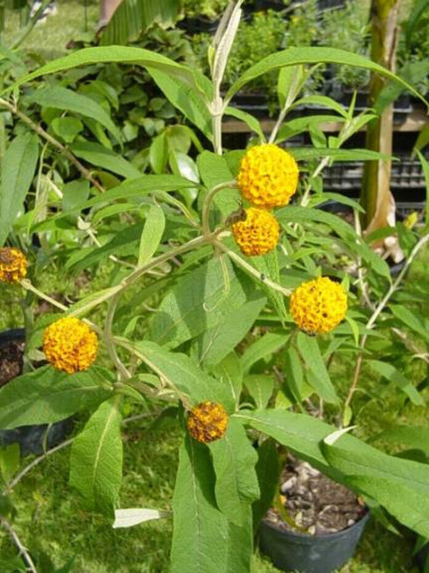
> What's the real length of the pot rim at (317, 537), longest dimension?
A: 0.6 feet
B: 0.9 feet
A
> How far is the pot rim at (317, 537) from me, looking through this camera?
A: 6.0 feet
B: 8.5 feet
A
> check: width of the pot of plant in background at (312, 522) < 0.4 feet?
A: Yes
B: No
B
